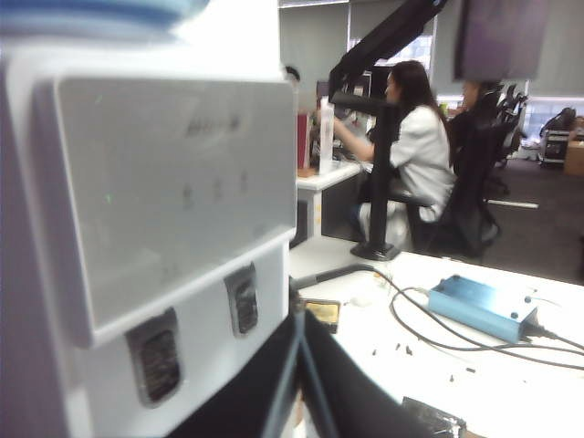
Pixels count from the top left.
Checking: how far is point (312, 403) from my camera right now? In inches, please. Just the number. 2.7
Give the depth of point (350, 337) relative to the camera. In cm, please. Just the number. 62.0
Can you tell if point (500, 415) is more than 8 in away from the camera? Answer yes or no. Yes
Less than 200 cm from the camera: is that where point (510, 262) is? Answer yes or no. No
